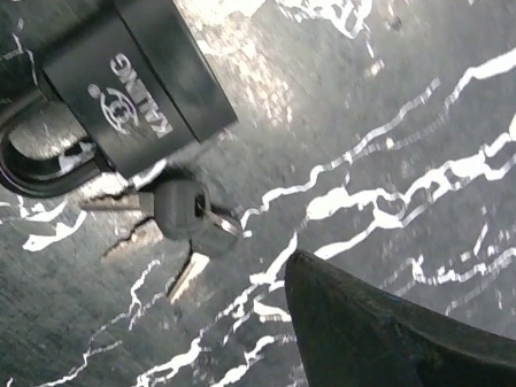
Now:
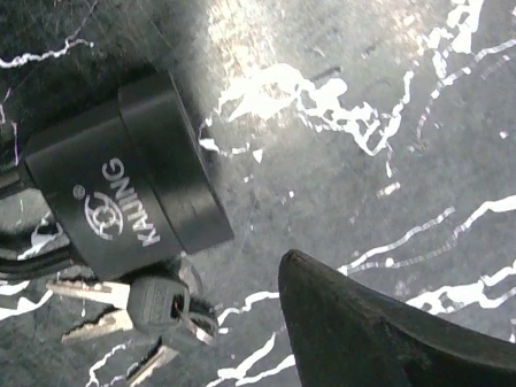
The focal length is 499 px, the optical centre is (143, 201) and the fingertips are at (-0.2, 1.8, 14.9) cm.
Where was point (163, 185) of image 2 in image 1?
[168, 76]
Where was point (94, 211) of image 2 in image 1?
[110, 108]
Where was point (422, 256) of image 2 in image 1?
[419, 133]
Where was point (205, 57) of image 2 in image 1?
out of view
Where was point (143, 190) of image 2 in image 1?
[150, 82]
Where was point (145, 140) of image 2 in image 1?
[145, 35]
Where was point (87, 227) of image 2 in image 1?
[107, 125]
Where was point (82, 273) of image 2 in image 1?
[109, 190]
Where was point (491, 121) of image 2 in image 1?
out of view
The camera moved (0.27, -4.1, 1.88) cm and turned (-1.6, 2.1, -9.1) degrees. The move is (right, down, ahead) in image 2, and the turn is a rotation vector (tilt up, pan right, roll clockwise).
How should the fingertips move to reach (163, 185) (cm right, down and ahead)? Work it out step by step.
Match in image 1: (168, 76)
Lens distortion: small
Corrected for the turn = (168, 76) rotated by (1.6, -2.1, 9.1) degrees = (171, 66)
Parallax in y = 66 − 185 = -119 px
Pixels from centre = 66 − 201 = -135 px
Depth = (focal length × move down − pixels from centre × move ahead) ÷ parallax = (499 × (-4.1) − (-135) × 1.88) ÷ (-119) = (-2045.9 − (-253.8)) ÷ (-119) = -1792.1 ÷ (-119) = 15.1 cm
Right of the camera = (x − centre x) × depth ÷ focal length = (163 − 143) × 15.1 ÷ 499 = 0.6 cm
Down from the camera = (y − centre y) × depth ÷ focal length = (185 − 201) × 15.1 ÷ 499 = -0.5 cm
Offset = (right, down, depth) − fingertips = (0.6, -0.5, 15.1) − (-0.2, 1.8, 14.9) = (0.8, -2.3, 0.2) cm
Between the fingers? no
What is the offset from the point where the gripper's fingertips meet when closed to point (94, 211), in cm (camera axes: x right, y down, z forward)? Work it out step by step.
Match in image 1: (110, 108)
Lens distortion: small
Corrected for the turn = (110, 108) rotated by (1.6, -2.1, 9.1) degrees = (108, 88)
Parallax in y = 88 − 211 = -123 px
Pixels from centre = 88 − 201 = -113 px
Depth = (focal length × move down − pixels from centre × move ahead) ÷ parallax = (499 × (-4.1) − (-113) × 1.88) ÷ (-123) = (-2045.9 − (-212.44)) ÷ (-123) = -1833.46 ÷ (-123) = 14.9 cm
Right of the camera = (x − centre x) × depth ÷ focal length = (94 − 143) × 14.9 ÷ 499 = -1.5 cm
Down from the camera = (y − centre y) × depth ÷ focal length = (211 − 201) × 14.9 ÷ 499 = 0.3 cm
Offset = (right, down, depth) − fingertips = (-1.5, 0.3, 14.9) − (-0.2, 1.8, 14.9) = (-1.3, -1.5, 0.0) cm
Between the fingers? maybe
